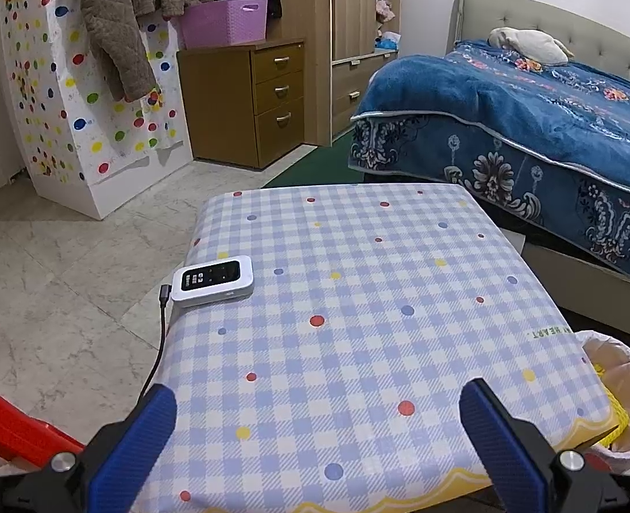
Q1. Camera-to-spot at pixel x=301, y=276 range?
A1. 41.4 cm

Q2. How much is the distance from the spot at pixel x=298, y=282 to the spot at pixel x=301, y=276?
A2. 1.0 cm

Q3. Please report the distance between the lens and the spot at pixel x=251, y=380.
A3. 30.4 cm

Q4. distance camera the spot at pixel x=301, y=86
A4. 161.7 cm

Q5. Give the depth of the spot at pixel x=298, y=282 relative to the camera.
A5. 40.6 cm

